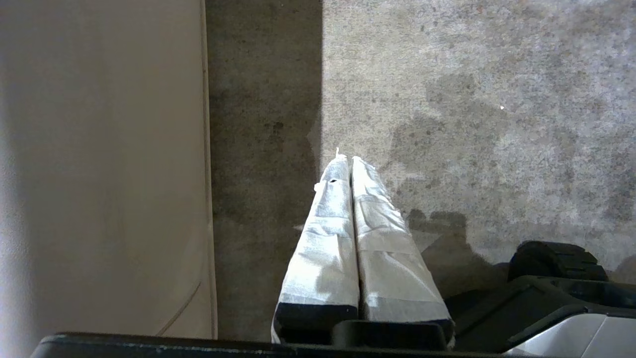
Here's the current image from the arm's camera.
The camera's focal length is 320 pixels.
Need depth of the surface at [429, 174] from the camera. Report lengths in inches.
20.5 in.
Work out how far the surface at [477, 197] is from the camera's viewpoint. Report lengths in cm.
52.3 cm.
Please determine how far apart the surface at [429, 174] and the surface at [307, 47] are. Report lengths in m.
0.280 m.
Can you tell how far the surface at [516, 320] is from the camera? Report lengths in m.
0.316 m.
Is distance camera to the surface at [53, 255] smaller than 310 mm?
Yes.
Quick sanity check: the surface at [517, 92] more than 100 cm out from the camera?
No.
